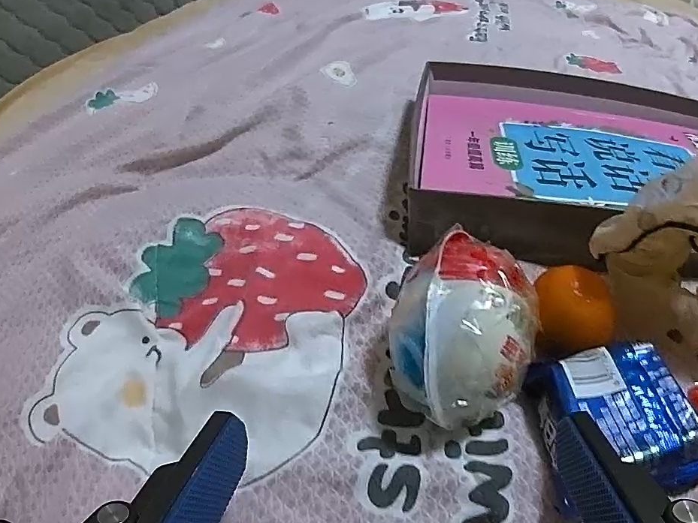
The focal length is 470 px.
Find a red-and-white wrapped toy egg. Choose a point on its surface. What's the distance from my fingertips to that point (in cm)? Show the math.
Where the fingertips would meet: pixel (404, 414), depth ~ 13.1 cm
Red-and-white wrapped toy egg: pixel (463, 338), depth ~ 14.3 cm
Forward = object depth - fingertip depth = 14.3 - 13.1 = 1.2 cm
Right of the fingertips ~ 1.8 cm
Down from the fingertips ~ -2.1 cm
Distance = sqrt(forward**2 + right**2 + down**2) = sqrt(1.2**2 + 1.8**2 + (-2.1)**2) = 3.0 cm
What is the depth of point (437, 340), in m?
0.14
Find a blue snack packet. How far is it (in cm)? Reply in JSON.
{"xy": [631, 421], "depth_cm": 14.1}
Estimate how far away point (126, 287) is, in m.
0.20
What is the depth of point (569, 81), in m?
0.36
